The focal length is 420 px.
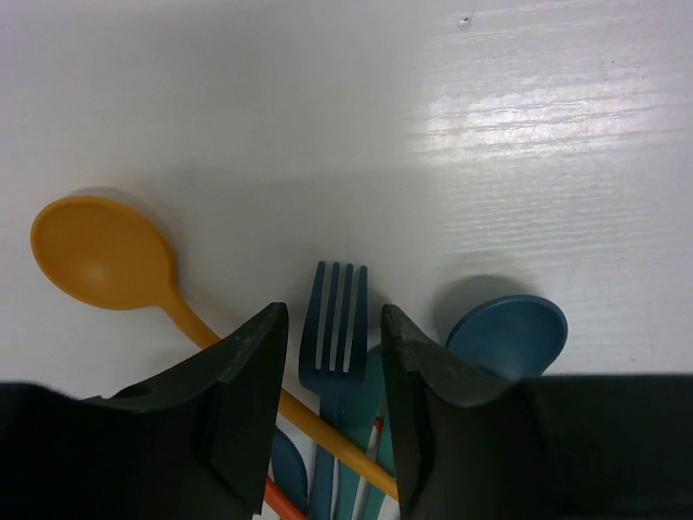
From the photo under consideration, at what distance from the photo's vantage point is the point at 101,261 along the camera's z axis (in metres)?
0.14

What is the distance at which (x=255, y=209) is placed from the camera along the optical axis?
5.46 inches

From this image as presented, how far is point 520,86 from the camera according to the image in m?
0.12

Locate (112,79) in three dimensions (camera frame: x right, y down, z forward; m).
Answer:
(-0.072, -0.057, 0.128)

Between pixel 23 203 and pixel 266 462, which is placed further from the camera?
pixel 23 203

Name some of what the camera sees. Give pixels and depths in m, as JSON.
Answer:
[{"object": "yellow-orange spoon", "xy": [102, 256], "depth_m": 0.141}, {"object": "blue fork", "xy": [335, 314], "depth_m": 0.145}, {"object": "blue spoon", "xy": [508, 335], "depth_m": 0.132}]

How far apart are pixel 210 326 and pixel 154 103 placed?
0.08 m

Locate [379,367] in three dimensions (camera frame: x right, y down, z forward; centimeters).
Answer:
(1.1, 3.7, 15.4)

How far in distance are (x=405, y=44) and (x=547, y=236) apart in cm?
7.3

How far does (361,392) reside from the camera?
0.510 feet

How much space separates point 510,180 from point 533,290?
0.04 meters

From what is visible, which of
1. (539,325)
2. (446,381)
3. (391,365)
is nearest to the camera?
(446,381)

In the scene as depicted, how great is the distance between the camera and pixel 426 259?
0.14 meters

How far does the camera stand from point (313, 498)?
0.580 ft

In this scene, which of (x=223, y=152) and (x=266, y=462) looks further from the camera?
(x=223, y=152)

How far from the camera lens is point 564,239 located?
135mm

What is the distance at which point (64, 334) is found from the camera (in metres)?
0.16

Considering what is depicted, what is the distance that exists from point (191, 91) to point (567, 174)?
11.7 cm
